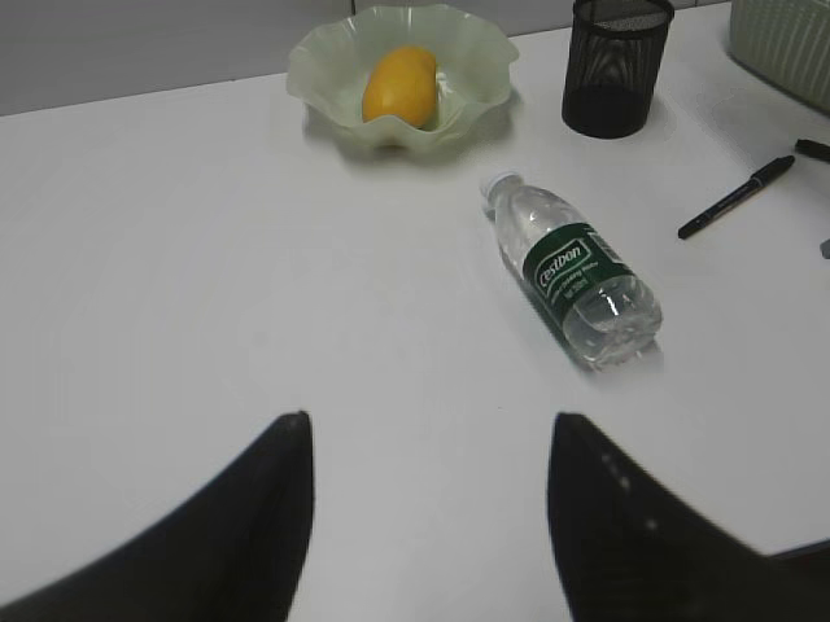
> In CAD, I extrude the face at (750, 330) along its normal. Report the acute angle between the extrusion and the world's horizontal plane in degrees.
90
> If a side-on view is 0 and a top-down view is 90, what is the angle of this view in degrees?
50
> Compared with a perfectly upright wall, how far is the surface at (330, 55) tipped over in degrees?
31
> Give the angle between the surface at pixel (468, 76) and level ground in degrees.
63
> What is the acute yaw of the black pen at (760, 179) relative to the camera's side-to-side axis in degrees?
36
